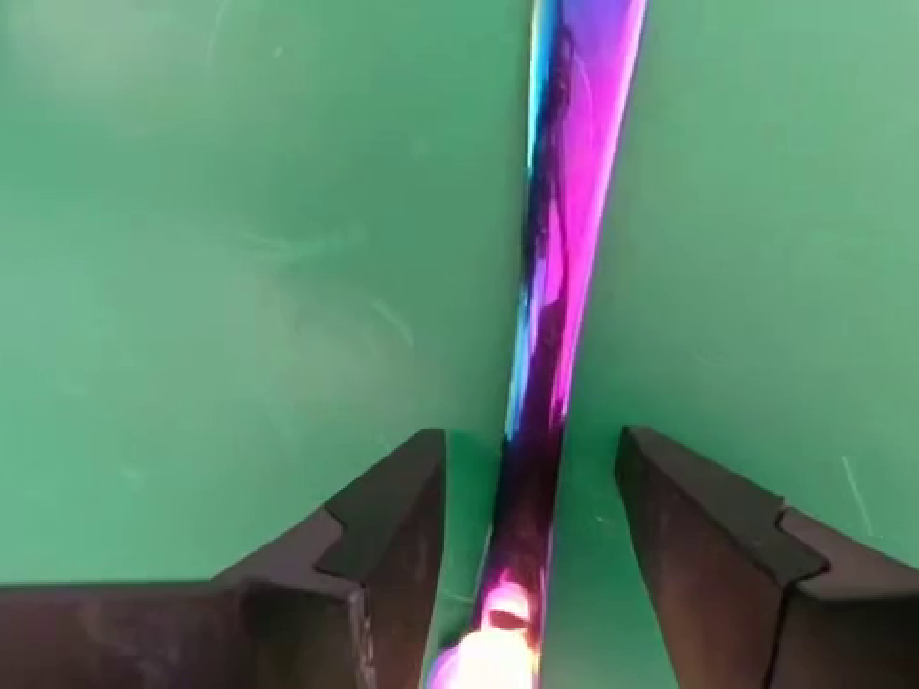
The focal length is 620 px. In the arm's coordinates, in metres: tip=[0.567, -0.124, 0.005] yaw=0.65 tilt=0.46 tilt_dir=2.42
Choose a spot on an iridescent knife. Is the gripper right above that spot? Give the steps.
Iridescent knife: at (556, 288)
Going straight down, the gripper lands at: (547, 458)
Error right in the image ≈ 0.001 m
Error up in the image ≈ 0.028 m
Image right, in the arm's axes = (cos(yaw), sin(yaw)) = (cos(0.65), sin(0.65)) = (0.796, 0.605)
Image up, in the arm's axes = (-sin(yaw), cos(yaw)) = (-0.605, 0.796)
Move = error right × image right + error up × image up = 0.001 × (0.796, 0.605) + 0.028 × (-0.605, 0.796) = (-0.016, 0.023) m
Target = tip + move = (0.567, -0.124) + (-0.016, 0.023) = (0.551, -0.101) m
Length of the move = √((-0.016)² + 0.023²) = 0.028 m
Lined up (within 0.02 m)? 0.028 ≥ 0.02, so no
